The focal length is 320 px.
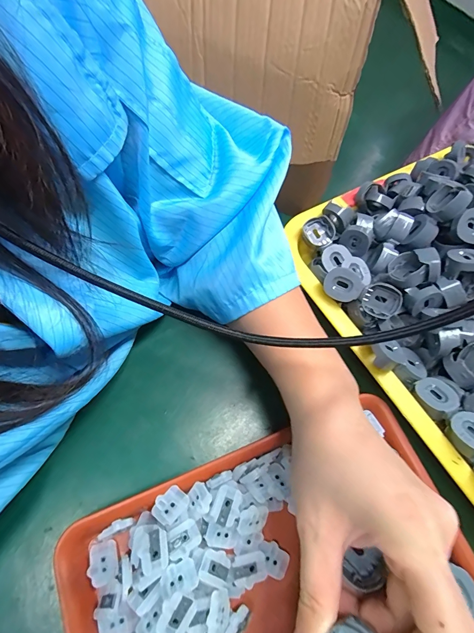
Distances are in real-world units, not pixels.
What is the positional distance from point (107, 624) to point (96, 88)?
28.7 centimetres

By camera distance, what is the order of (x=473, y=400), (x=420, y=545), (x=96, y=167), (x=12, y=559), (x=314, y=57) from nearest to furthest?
(x=420, y=545)
(x=96, y=167)
(x=12, y=559)
(x=473, y=400)
(x=314, y=57)

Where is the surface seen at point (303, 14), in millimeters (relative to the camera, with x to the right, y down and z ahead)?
(77, -349, 373)

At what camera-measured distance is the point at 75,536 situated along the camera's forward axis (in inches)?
7.58

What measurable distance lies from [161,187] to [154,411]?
0.16 m

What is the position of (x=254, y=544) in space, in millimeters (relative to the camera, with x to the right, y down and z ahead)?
(12, 147, 208)

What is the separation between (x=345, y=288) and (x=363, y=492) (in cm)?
14.8

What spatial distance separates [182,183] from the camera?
0.751ft

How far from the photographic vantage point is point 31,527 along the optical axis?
0.688 feet

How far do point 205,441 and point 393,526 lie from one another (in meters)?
0.14

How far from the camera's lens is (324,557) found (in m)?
0.15

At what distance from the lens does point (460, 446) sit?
22.0 centimetres

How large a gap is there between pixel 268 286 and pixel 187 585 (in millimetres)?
184

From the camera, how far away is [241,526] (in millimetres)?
202

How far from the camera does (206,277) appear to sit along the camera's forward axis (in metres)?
0.24

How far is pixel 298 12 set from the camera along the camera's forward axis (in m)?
0.37

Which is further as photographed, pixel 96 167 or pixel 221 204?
pixel 221 204

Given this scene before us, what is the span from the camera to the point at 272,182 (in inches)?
9.47

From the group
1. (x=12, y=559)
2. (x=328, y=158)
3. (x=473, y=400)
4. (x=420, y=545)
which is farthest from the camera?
(x=328, y=158)

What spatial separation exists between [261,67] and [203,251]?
319 mm

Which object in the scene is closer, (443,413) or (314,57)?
(443,413)

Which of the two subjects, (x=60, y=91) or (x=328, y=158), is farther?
(x=328, y=158)

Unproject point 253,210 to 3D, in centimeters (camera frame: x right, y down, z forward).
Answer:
(1.2, -7.5, 23.1)
